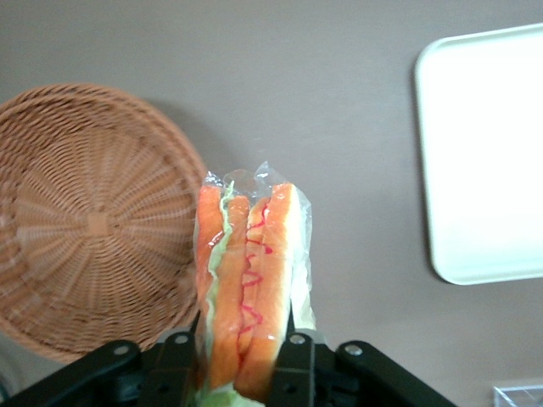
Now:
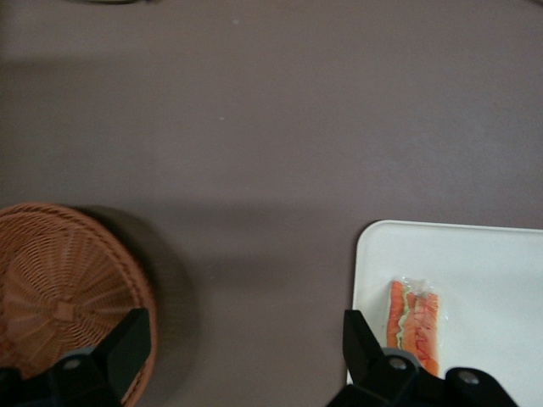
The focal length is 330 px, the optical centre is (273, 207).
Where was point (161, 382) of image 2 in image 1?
hidden
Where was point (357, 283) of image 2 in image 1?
[422, 120]
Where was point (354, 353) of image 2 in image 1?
on the gripper
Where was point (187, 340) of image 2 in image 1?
hidden
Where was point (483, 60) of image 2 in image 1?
out of view
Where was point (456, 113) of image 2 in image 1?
out of view
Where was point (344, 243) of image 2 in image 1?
[400, 80]
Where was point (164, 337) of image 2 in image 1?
hidden
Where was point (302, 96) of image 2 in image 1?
out of view
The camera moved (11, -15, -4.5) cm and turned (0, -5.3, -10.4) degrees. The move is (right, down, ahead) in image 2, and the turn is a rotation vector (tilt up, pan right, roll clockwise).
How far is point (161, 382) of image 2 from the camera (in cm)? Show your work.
Same point in image 1: hidden, so can't triangulate
Estimated depth ≈ 43.7 cm
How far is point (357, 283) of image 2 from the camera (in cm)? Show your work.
Same point in image 1: (422, 120)
Lens distortion: small
Corrected for the turn = (422, 120) rotated by (0, 5.3, 10.4) degrees = (475, 148)
Parallax in y = 148 - 283 = -135 px
Pixels from centre = 148 - 207 = -59 px
Depth = (focal length × move down - pixels from centre × move ahead) / parallax = (330 × (-15) - (-59) × (-4.5)) / (-135) = (-4950 - 265.5) / (-135) = -5215.5 / (-135) = 38.6 cm
